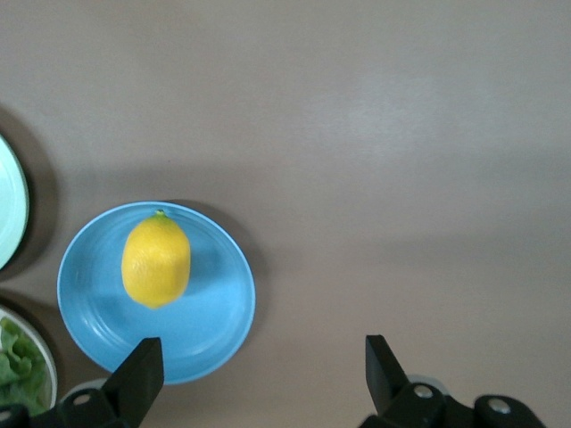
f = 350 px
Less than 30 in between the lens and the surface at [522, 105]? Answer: Yes
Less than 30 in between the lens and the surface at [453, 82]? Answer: Yes
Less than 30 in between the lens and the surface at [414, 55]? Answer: Yes
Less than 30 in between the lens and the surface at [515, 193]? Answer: Yes
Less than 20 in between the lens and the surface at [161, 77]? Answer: Yes
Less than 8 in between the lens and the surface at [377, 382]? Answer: Yes
